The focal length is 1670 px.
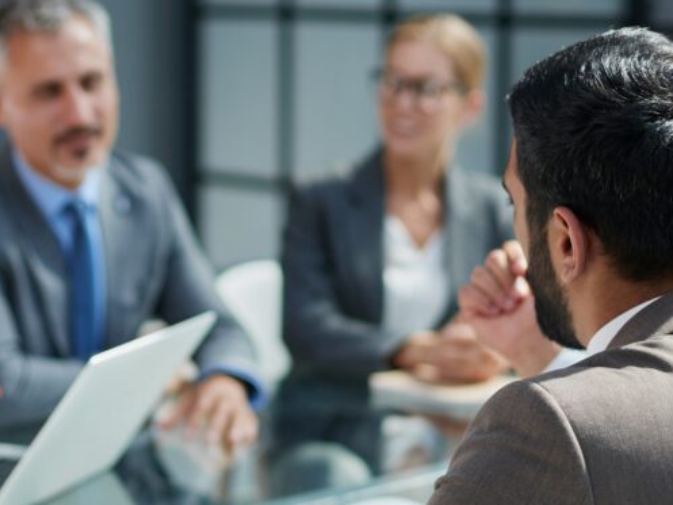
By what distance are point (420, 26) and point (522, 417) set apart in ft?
7.06

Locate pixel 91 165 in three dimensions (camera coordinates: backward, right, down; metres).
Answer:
(-2.97, -0.44, -0.16)

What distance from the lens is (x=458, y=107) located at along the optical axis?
11.3ft

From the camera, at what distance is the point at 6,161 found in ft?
9.79

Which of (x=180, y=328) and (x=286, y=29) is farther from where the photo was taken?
(x=286, y=29)

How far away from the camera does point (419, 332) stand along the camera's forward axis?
332 centimetres

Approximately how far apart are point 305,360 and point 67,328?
0.51 meters

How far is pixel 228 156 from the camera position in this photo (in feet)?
19.4

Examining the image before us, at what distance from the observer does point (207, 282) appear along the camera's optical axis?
319 cm

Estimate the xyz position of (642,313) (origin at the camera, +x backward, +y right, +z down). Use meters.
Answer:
(-1.54, 0.28, 0.06)

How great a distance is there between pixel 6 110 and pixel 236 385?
0.66 metres

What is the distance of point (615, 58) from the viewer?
1.52 metres

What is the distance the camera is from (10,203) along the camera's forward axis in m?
2.93

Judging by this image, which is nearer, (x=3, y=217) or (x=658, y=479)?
(x=658, y=479)

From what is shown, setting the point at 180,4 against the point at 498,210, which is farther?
the point at 180,4

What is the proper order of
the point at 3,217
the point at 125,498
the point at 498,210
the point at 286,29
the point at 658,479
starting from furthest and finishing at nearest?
the point at 286,29, the point at 498,210, the point at 3,217, the point at 125,498, the point at 658,479

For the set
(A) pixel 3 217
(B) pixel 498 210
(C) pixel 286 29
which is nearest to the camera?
(A) pixel 3 217

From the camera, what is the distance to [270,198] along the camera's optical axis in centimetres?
578

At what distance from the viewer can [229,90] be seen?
19.3 feet

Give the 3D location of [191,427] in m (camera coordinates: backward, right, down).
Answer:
(-2.75, -0.24, 0.29)

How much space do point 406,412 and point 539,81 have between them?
1390mm

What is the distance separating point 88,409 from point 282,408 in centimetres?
75

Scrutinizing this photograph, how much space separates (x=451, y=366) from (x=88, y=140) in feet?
2.49
